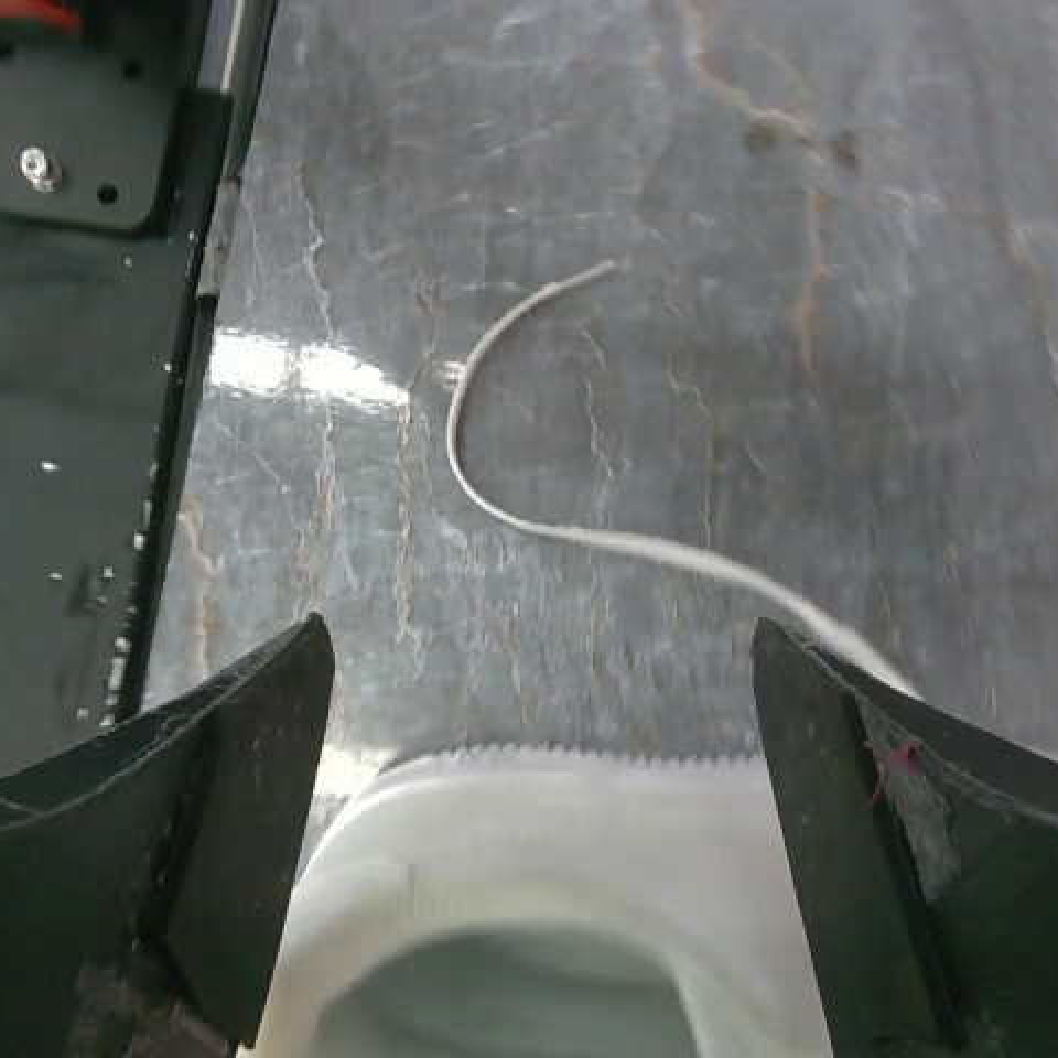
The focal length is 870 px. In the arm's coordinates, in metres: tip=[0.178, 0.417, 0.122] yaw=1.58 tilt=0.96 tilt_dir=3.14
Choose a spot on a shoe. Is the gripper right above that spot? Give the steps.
Shoe: pixel (508, 902)
Going straight down, the gripper lands at: (536, 634)
Error right in the image ~ -0.006 m
Error up in the image ~ -0.050 m
Image right, in the arm's axes = (cos(yaw), sin(yaw)) = (cos(1.58), sin(1.58)) = (-0.009, 1.000)
Image up, in the arm's axes = (-sin(yaw), cos(yaw)) = (-1.000, -0.009)
Move = error right * image right + error up * image up = -0.006 * (-0.009, 1.000) + (-0.050) * (-1.000, -0.009) = (0.050, -0.006) m
New position = tip + move = (0.178, 0.417) + (0.050, -0.006) = (0.228, 0.411) m
Length of the move = sqrt(0.050**2 + (-0.006)**2) = 0.050 m
Lined up (within 0.02 m)? 0.050 >= 0.02, so no
